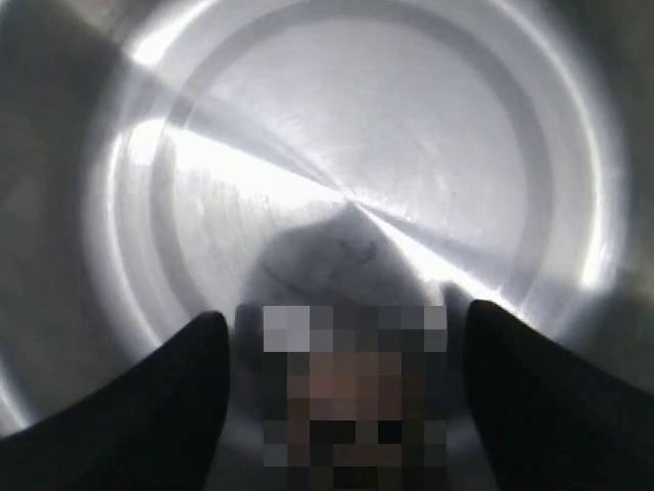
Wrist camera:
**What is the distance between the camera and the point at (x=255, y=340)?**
14.6 centimetres

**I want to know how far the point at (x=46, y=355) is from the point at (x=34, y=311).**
1.1 centimetres

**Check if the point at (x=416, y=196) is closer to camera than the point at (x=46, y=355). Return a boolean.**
False

